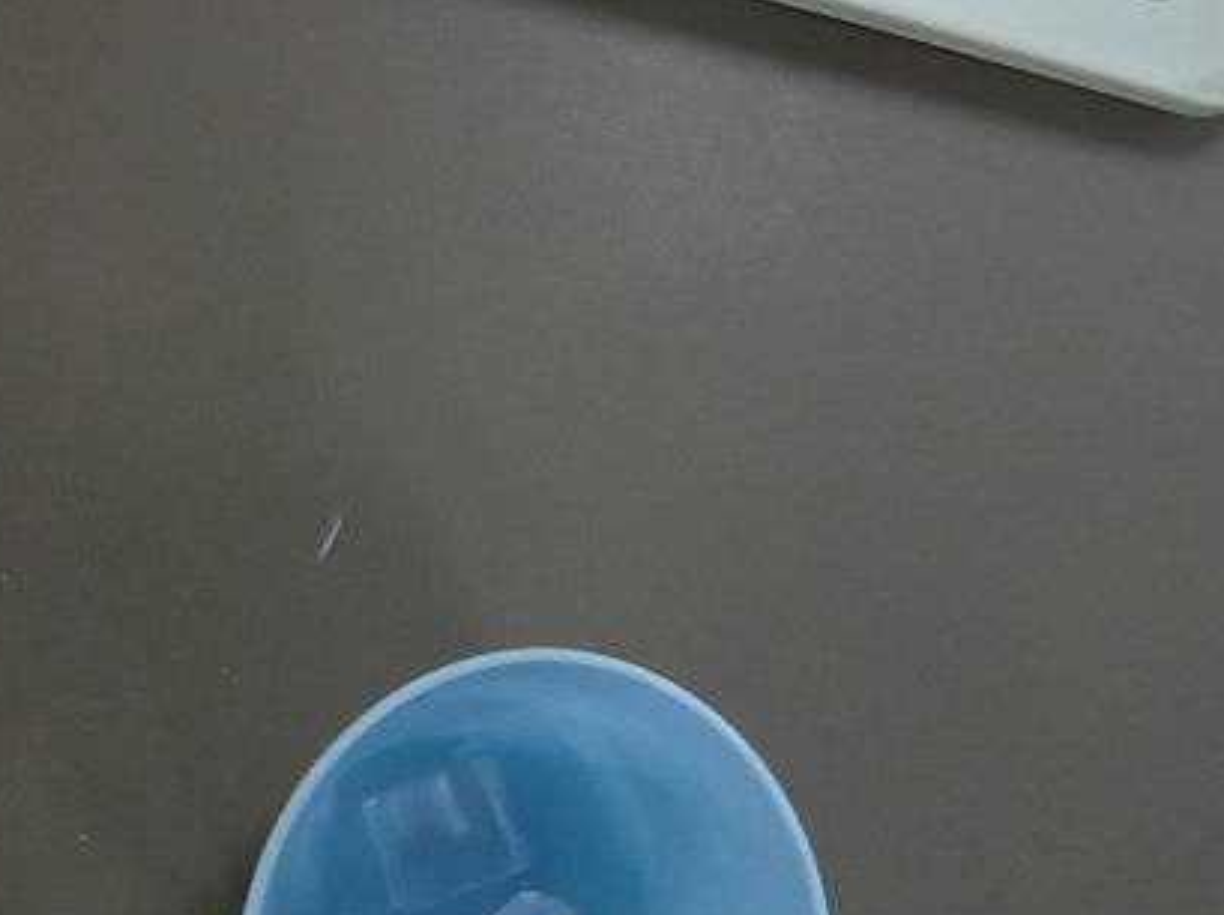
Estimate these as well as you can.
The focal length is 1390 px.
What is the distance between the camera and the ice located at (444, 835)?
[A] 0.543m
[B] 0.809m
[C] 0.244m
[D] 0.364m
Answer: C
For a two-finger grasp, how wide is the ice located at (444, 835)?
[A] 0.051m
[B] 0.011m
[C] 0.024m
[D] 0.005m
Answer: C
